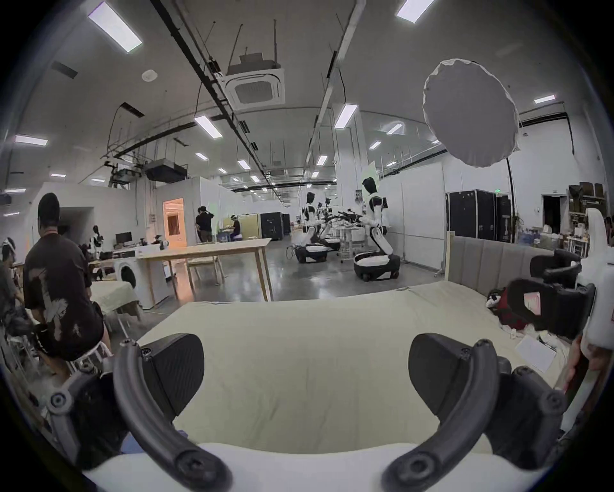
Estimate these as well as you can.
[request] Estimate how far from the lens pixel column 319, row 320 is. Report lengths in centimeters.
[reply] I'd estimate 88.7 cm.
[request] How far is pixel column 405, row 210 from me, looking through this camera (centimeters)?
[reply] Roughly 310.2 cm.
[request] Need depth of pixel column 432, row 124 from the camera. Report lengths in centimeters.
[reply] About 104.6 cm.
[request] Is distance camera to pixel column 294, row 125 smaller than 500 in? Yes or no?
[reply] Yes
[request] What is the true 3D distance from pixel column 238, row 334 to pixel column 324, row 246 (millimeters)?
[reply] It's about 3296 mm.
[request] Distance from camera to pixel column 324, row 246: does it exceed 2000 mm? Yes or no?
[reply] Yes
